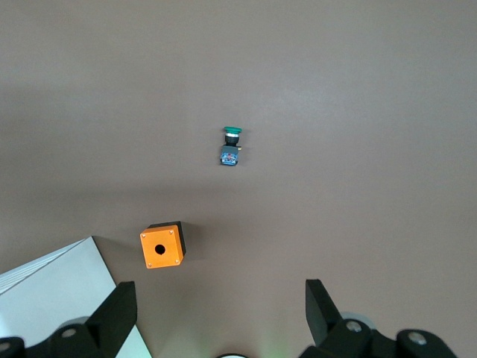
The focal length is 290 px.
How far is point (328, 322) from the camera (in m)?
0.113
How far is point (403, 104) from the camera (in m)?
0.593
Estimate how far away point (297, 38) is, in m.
0.579
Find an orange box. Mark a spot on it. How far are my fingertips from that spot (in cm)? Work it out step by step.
Where the fingertips would meet: at (221, 285), depth ≈ 16.4 cm
Orange box: at (162, 242), depth ≈ 59.2 cm
Ahead = object depth - fingertip depth = 59.2 - 16.4 = 42.8 cm
Right of the fingertips ≈ -14.8 cm
Down from the fingertips ≈ 6.9 cm
Distance = √(ahead² + right² + down²) = √(42.8² + (-14.8)² + 6.9²) = 45.8 cm
